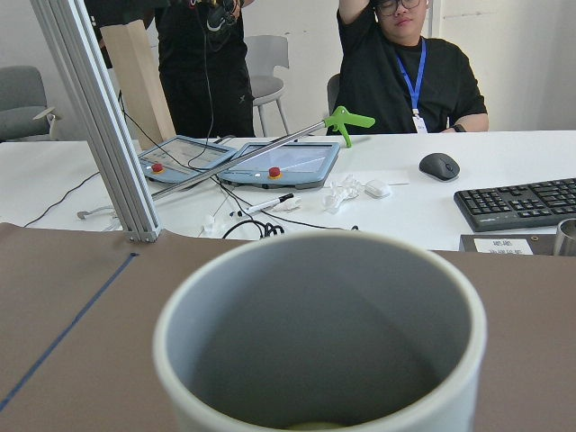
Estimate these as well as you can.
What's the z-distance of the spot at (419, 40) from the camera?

1446mm

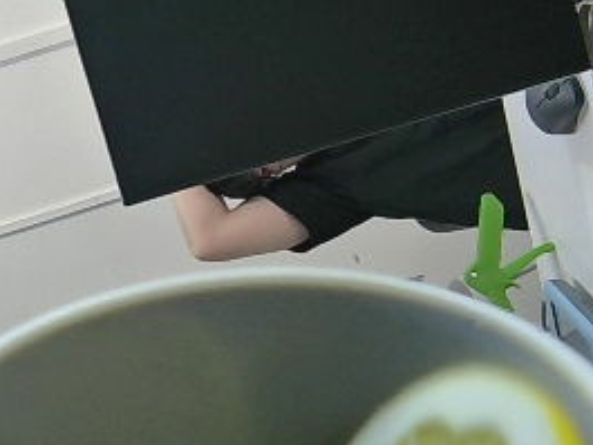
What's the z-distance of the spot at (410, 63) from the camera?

681mm

